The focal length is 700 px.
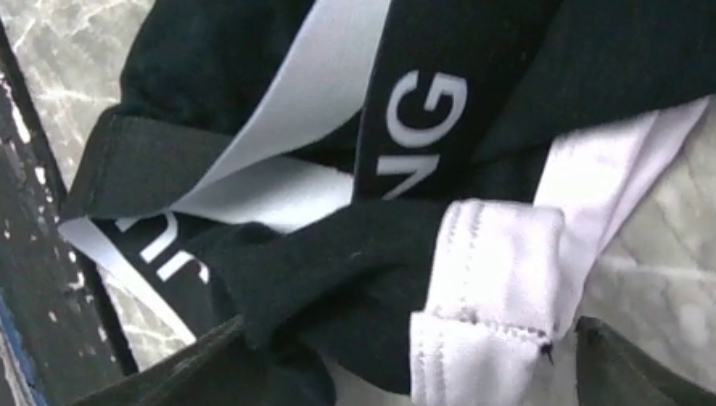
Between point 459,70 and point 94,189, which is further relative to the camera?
point 94,189

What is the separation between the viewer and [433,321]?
0.108 meters

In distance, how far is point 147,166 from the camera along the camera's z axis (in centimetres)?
19.5

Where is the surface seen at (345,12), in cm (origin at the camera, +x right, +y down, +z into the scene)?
(-0.2, -3.7, 14.2)

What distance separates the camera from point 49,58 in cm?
26.3

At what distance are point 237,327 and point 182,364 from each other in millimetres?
24

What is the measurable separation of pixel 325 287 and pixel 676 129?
8.1 centimetres

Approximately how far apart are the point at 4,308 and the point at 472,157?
240 millimetres

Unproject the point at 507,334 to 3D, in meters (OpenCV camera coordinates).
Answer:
(0.023, 0.020, 0.105)

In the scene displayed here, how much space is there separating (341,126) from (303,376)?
0.072m

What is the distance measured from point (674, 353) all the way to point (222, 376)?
0.104 metres

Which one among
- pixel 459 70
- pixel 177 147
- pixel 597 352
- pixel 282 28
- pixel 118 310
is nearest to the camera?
pixel 597 352

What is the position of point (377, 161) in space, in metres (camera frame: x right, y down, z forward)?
(0.005, -0.009, 0.156)

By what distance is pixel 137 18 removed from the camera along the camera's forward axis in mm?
233

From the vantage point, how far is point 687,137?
5.73 inches

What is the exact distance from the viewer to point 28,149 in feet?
0.923

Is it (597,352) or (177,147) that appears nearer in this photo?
(597,352)

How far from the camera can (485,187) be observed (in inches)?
6.40

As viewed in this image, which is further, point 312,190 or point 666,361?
point 312,190

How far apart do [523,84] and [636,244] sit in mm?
48

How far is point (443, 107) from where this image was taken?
0.149m

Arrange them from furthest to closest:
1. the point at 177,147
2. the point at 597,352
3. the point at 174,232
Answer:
the point at 174,232
the point at 177,147
the point at 597,352

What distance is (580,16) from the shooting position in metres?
0.124
